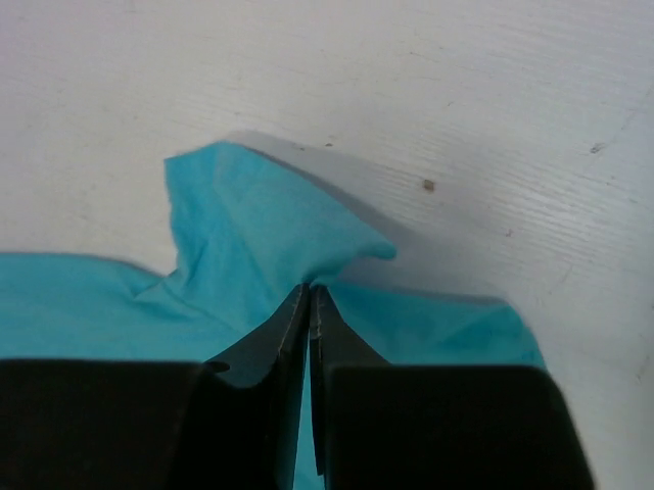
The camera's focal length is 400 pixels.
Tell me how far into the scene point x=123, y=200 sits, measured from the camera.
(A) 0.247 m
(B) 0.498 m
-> A
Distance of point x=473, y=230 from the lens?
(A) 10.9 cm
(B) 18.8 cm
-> B
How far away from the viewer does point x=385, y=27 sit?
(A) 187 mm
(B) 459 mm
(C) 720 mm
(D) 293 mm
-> A
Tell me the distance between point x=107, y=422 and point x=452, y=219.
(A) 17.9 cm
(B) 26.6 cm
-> A
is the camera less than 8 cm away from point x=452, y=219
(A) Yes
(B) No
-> B
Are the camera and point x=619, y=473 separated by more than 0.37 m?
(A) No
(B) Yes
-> A
